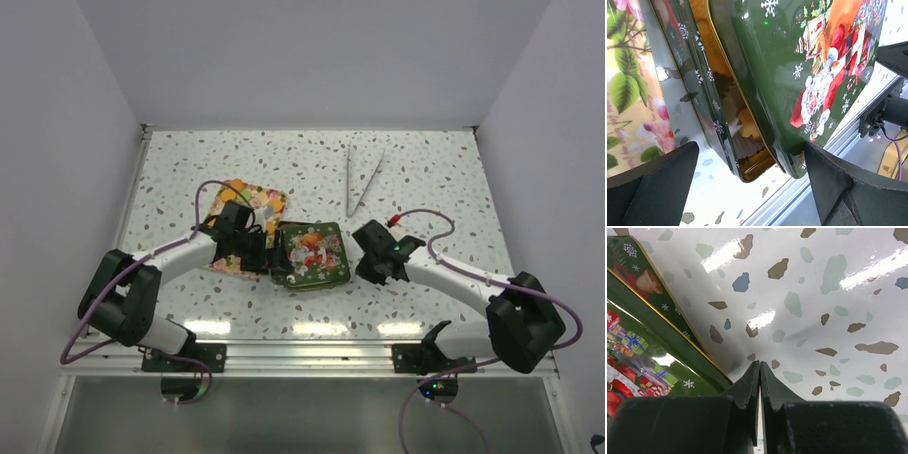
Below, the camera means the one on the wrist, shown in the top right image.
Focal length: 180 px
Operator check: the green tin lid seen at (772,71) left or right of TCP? right
